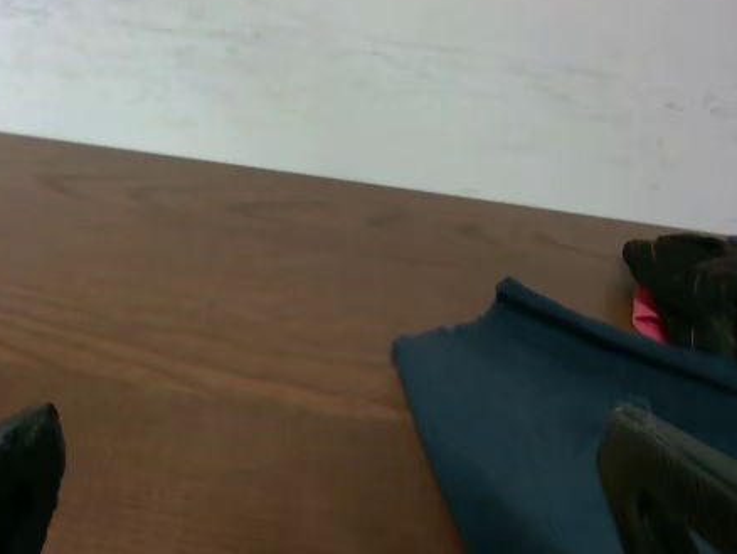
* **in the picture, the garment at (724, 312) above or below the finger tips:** Above.
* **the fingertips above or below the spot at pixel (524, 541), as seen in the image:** Above.
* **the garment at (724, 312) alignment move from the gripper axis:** 27.9 centimeters to the right and 12.9 centimeters down.
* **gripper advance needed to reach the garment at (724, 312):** 26.1 centimeters.
